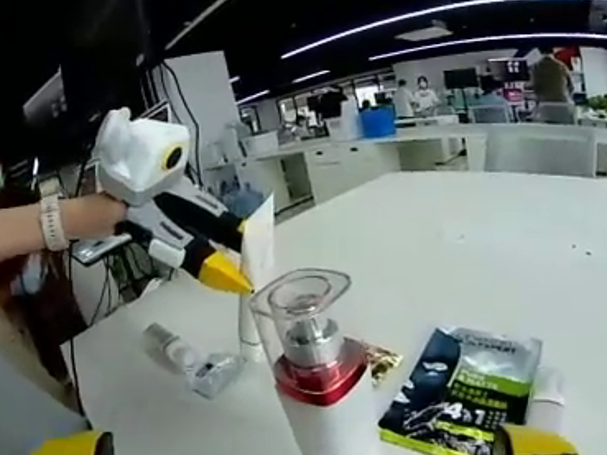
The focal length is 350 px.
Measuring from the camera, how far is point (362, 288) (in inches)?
18.61

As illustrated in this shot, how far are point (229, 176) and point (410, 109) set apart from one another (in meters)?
3.12

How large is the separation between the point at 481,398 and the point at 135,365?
416 mm

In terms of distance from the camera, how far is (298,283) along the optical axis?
0.15 m

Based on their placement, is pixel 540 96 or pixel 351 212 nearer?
pixel 351 212

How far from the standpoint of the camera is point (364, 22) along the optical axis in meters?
4.42

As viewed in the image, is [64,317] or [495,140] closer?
[64,317]

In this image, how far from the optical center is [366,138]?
9.645ft

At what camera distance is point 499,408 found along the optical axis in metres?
0.22

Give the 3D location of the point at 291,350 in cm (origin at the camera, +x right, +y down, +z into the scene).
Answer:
(-0.5, 5.2, 13.9)

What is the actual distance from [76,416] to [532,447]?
1.452 ft

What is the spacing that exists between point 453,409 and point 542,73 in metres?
4.10

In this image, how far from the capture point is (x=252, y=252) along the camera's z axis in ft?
0.94

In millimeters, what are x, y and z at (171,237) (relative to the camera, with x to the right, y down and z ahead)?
(-114, 6, 287)

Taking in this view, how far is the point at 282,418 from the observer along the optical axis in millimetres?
273

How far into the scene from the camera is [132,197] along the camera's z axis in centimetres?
27.7

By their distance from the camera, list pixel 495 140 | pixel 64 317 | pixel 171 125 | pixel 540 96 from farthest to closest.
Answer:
pixel 540 96, pixel 495 140, pixel 64 317, pixel 171 125
